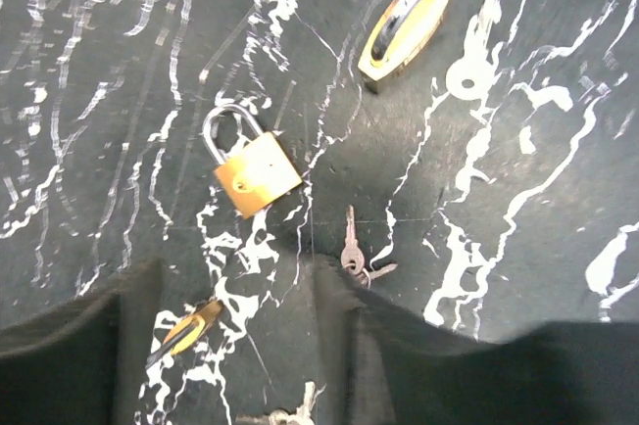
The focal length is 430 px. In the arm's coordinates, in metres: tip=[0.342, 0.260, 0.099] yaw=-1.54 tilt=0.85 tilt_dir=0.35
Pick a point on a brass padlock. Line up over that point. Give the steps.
Brass padlock: pixel (258, 175)
Spot straight below the gripper: (292, 236)
Error right in the picture ≈ -0.015 m
Error up in the picture ≈ 0.032 m
Picture right, in the arm's axes = (cos(yaw), sin(yaw)) = (cos(-1.54), sin(-1.54)) = (0.031, -1.000)
Picture up, in the arm's axes = (-sin(yaw), cos(yaw)) = (1.000, 0.031)
Move = error right × picture right + error up × picture up = -0.015 × (0.031, -1.000) + 0.032 × (1.000, 0.031) = (0.032, 0.016) m
New position = tip + move = (0.342, 0.260) + (0.032, 0.016) = (0.374, 0.276) m
Length of the move = √(0.032² + 0.016²) = 0.036 m
Lined up already (within 0.02 m)? 0.036 ≥ 0.02, so no
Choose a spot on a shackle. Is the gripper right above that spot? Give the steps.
Shackle: pixel (226, 108)
Spot straight below the gripper: (292, 236)
Error right in the picture ≈ -0.033 m
Error up in the picture ≈ 0.068 m
Picture right, in the arm's axes = (cos(yaw), sin(yaw)) = (cos(-1.54), sin(-1.54)) = (0.031, -1.000)
Picture up, in the arm's axes = (-sin(yaw), cos(yaw)) = (1.000, 0.031)
Move = error right × picture right + error up × picture up = -0.033 × (0.031, -1.000) + 0.068 × (1.000, 0.031) = (0.067, 0.035) m
New position = tip + move = (0.342, 0.260) + (0.067, 0.035) = (0.409, 0.295) m
Length of the move = √(0.067² + 0.035²) = 0.076 m
Lined up (within 0.02 m)? 0.076 ≥ 0.02, so no
